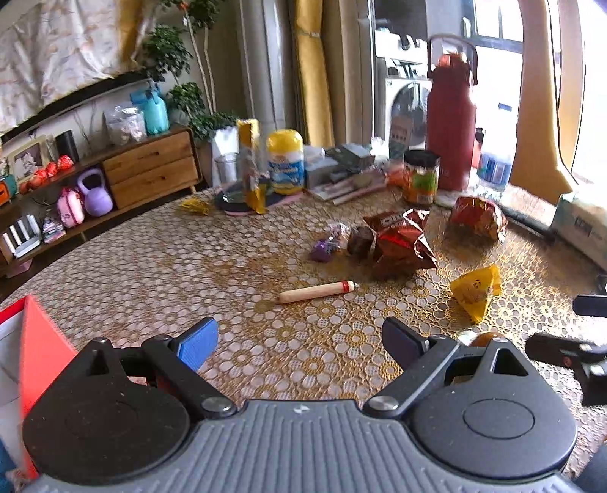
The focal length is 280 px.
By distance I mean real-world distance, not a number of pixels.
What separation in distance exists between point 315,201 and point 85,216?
1449 millimetres

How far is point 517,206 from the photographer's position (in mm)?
429

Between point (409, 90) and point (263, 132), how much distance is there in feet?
3.245

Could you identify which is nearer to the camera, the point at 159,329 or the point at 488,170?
the point at 159,329

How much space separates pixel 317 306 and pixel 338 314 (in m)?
0.024

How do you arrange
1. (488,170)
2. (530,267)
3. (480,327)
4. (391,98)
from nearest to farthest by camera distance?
(480,327) → (530,267) → (488,170) → (391,98)

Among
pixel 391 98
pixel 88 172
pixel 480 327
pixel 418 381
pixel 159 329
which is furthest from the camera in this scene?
pixel 391 98

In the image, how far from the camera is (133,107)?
3.940 feet

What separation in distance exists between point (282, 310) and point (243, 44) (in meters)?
1.572

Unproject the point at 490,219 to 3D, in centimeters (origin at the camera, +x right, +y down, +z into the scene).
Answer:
(25.4, -4.4, 32.1)

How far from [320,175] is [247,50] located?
1275mm

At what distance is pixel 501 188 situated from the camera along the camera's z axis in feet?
1.403

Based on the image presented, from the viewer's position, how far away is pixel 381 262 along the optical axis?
30.6 cm

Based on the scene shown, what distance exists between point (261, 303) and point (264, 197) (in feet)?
0.810

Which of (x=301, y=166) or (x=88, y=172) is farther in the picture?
(x=88, y=172)

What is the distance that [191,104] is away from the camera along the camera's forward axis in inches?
53.70

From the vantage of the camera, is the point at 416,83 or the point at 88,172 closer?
the point at 88,172

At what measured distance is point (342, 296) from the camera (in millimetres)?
296

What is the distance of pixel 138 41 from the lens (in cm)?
101.2

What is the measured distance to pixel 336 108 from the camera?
1.440 m

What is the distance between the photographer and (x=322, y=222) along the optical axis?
419 millimetres

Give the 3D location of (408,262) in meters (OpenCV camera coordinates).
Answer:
(0.117, 0.011, 0.296)

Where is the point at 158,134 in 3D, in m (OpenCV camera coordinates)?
(-0.761, -0.627, 1.285)
